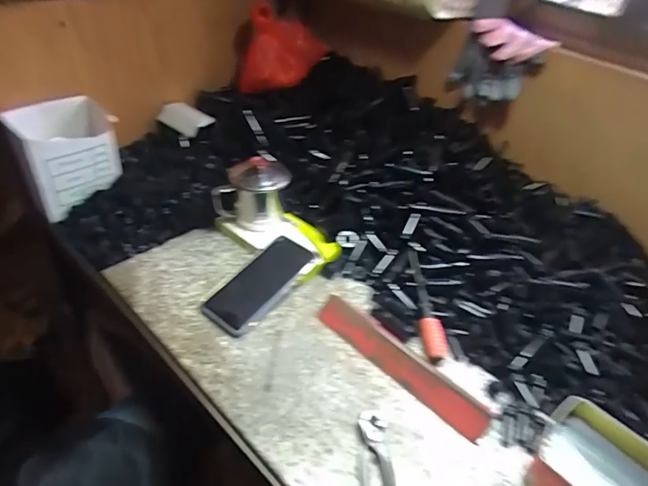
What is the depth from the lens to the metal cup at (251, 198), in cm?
66.4
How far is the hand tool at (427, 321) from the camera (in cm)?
57.9
